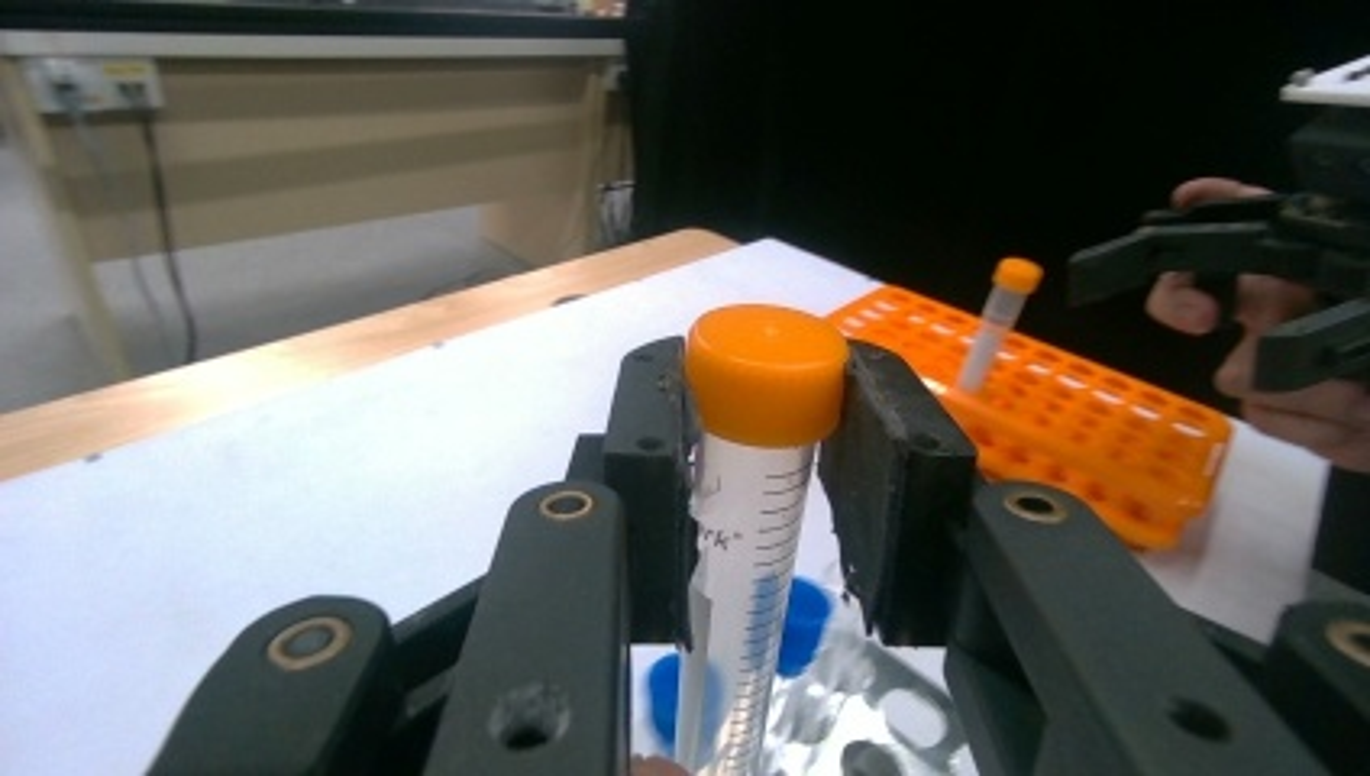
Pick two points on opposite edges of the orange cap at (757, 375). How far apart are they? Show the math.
True span: about 2.1 cm
Endpoints: (686, 375), (841, 375)
Span in pixels = 841 - 686 = 155 px
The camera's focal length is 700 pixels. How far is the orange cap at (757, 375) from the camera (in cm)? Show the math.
Depth = focal length * true span / span in pixels = 700 * 2.1 / 155 = 9.5 cm
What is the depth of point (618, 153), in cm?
196.1
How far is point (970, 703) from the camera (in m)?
0.073
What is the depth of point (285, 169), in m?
1.446
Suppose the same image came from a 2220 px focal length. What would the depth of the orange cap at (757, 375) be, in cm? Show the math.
Depth = focal length * true span / span in pixels = 2220 * 2.1 / 155 = 30.1 cm
